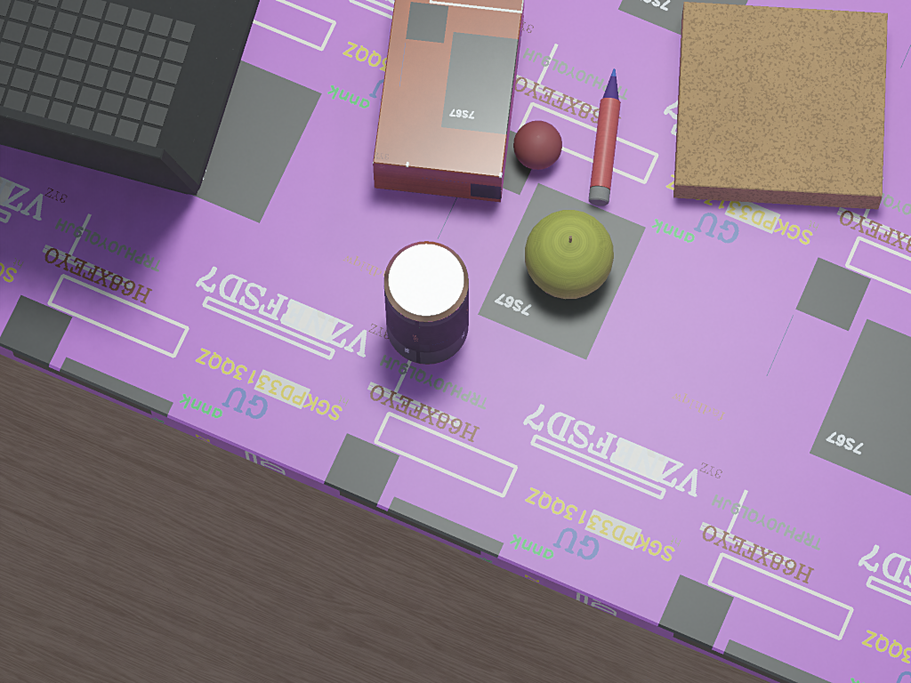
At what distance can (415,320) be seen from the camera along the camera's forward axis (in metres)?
3.09

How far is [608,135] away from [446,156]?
0.14 m

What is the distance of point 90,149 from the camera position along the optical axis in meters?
3.10

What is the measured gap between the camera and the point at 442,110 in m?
3.20

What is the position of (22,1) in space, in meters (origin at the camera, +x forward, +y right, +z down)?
(3.281, -0.356, -0.280)

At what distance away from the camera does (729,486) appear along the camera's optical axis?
317.1cm

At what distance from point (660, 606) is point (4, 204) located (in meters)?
0.62

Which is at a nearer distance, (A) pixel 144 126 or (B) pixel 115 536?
(A) pixel 144 126

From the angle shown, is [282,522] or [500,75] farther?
[282,522]

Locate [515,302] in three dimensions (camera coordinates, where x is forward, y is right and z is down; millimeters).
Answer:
(3216, 48, -31)

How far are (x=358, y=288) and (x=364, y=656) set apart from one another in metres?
0.95

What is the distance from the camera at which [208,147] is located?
3.24 meters

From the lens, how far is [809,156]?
126.70 inches

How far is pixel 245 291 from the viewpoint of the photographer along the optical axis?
322.0 centimetres

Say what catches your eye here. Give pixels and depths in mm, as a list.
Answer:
- box (781, 105): 3231 mm

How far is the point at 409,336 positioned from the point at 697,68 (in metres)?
0.34

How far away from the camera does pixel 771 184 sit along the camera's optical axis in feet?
10.54

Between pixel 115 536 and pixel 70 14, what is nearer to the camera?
pixel 70 14
